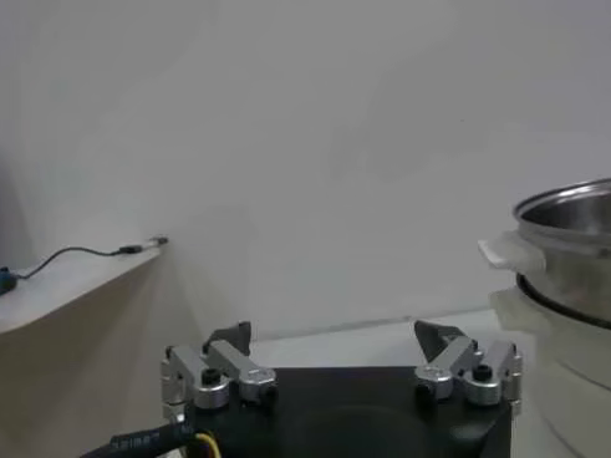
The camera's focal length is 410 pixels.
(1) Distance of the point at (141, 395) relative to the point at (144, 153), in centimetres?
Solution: about 46.4 centimetres
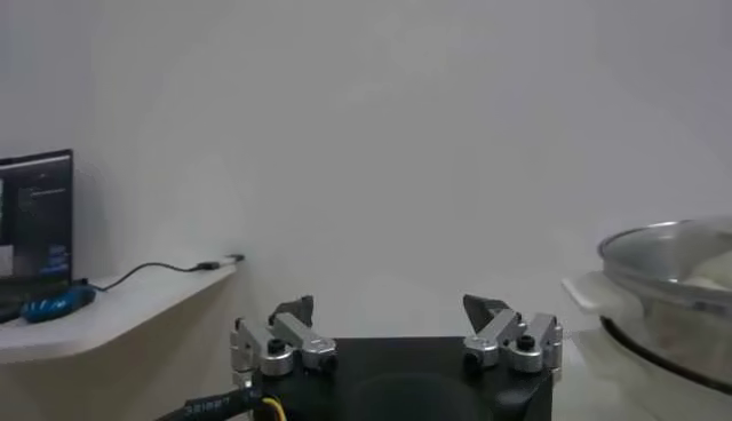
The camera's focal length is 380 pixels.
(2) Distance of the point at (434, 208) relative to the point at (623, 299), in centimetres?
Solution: about 36.4 centimetres
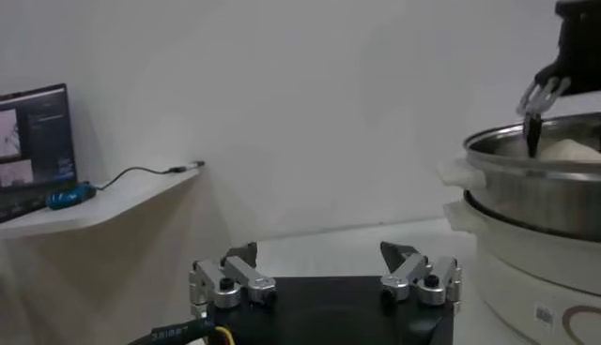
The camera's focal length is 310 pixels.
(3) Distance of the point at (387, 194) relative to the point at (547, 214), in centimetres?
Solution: about 43.0 centimetres
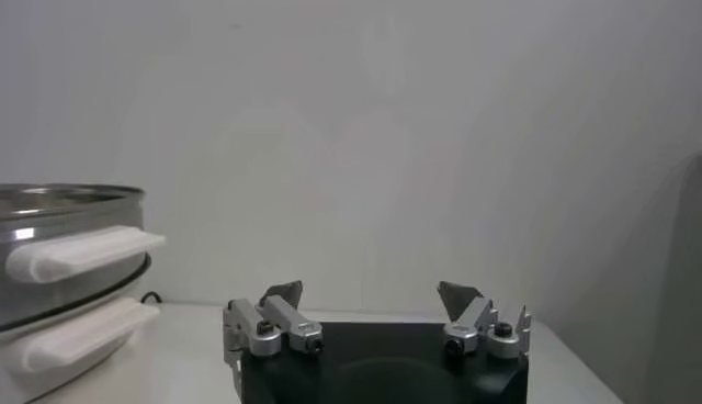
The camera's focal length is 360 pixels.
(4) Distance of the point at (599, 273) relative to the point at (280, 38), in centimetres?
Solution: about 64.8 centimetres
